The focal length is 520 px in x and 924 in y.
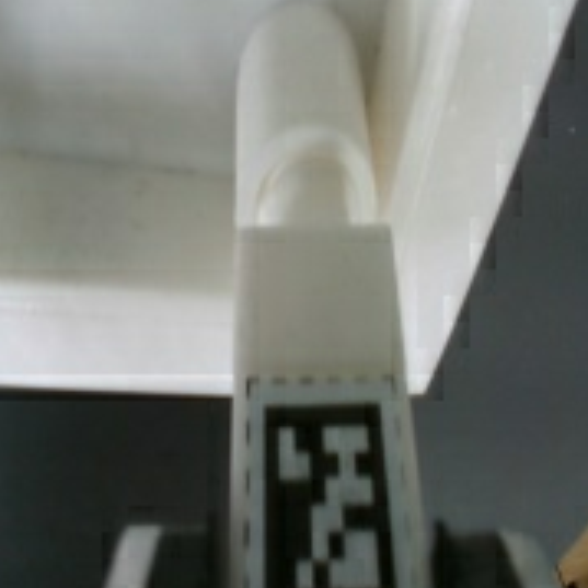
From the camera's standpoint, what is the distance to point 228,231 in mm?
145

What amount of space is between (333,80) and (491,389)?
5.37 inches

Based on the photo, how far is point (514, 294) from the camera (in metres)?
0.192

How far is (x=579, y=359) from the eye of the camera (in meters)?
0.215

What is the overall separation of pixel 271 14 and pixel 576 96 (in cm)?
9.1

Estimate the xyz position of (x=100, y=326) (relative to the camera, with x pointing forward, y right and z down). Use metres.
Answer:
(0.139, -0.052, 0.005)

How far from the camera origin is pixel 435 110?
0.111 m

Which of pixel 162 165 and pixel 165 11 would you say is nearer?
pixel 165 11

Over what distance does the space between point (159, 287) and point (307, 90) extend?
50 millimetres

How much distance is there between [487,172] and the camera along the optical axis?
0.120 m

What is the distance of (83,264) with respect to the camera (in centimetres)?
13.5

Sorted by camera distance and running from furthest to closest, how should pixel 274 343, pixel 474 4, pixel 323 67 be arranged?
1. pixel 323 67
2. pixel 474 4
3. pixel 274 343

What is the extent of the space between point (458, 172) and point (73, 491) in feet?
0.646

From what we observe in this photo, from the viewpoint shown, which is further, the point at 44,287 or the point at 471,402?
the point at 471,402

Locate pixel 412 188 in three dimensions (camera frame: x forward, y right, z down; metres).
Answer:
(0.121, 0.028, -0.014)

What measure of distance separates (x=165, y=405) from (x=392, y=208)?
4.85 inches

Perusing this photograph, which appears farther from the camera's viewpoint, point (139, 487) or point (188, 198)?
point (139, 487)

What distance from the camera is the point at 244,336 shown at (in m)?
0.080

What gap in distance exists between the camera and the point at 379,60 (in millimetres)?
133

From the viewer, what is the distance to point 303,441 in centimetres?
7.5

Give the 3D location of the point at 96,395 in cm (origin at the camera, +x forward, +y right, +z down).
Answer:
(20.6, -7.8, 2.3)

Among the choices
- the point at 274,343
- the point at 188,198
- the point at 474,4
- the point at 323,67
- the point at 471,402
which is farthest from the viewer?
the point at 471,402

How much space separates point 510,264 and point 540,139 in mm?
33
